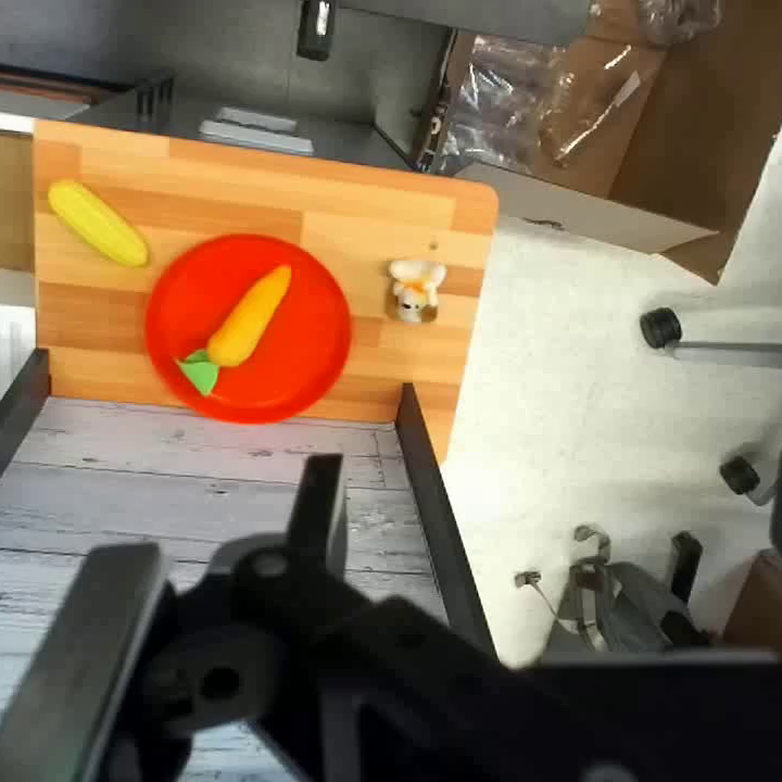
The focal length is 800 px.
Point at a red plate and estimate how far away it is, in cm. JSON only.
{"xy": [311, 360], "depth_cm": 74.2}
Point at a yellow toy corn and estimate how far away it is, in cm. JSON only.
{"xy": [98, 224], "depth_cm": 64.8}
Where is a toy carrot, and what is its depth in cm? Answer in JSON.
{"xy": [252, 319], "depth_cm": 68.3}
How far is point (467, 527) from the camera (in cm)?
149.4
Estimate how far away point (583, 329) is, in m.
1.362
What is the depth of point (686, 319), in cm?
138.3
